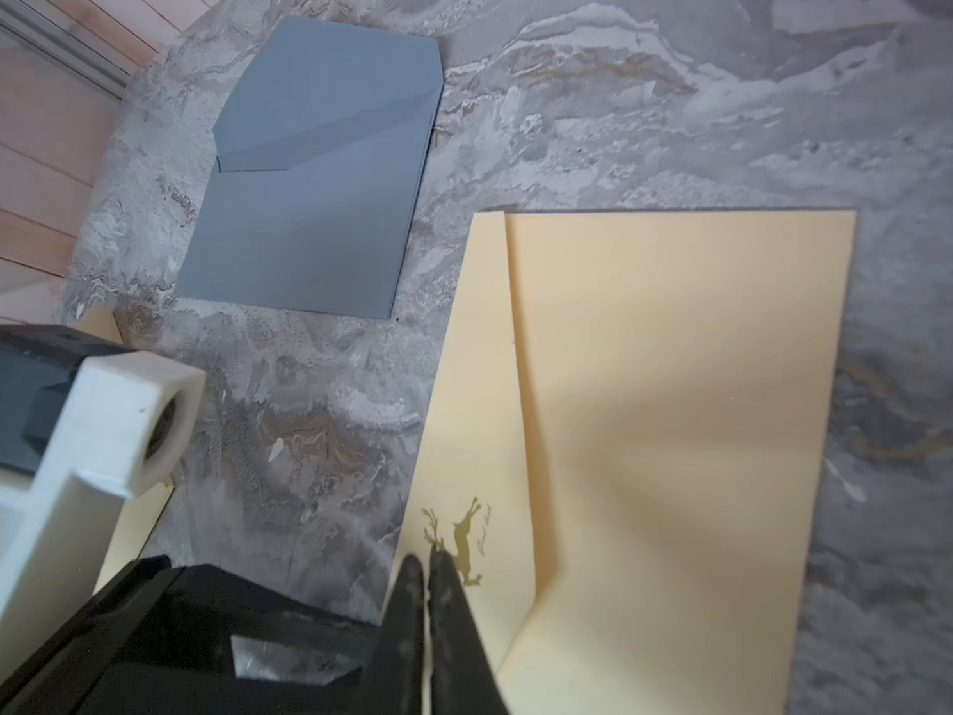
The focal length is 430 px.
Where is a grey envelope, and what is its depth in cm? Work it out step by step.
Pixel: (319, 174)
Opposite edges: (281, 309), (347, 25)
Size in pixels = √((347 − 281)² + (309 − 25)²) = 292 px
Real size ≈ 16.9 cm
Distance = focal length × real size ÷ size in pixels = 430 × 16.9 ÷ 292 = 24.9 cm
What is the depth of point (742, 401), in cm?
11.4
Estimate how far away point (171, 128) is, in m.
0.437
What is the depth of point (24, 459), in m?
0.100
